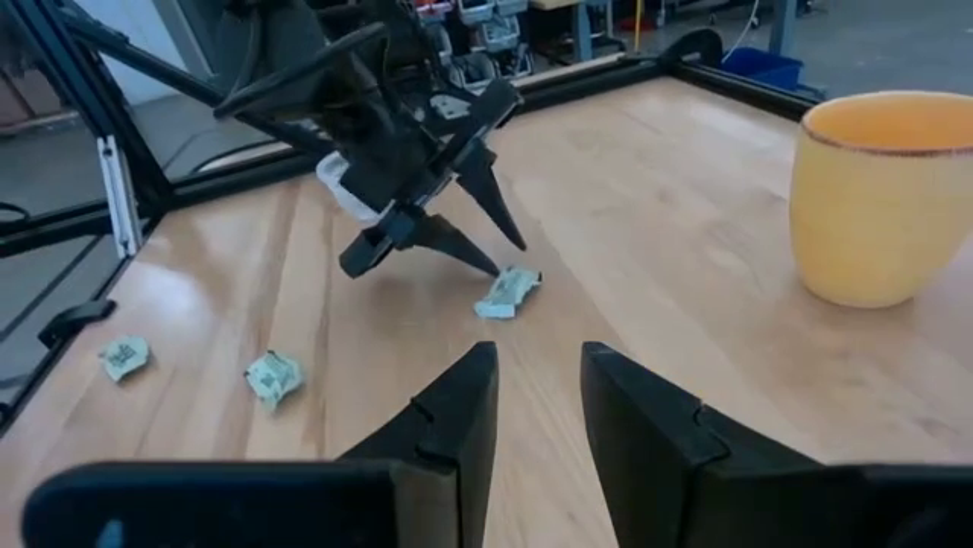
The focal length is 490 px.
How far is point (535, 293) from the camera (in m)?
0.357
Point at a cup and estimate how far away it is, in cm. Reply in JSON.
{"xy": [884, 160], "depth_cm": 22.7}
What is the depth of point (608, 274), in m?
0.359
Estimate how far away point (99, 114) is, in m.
0.566
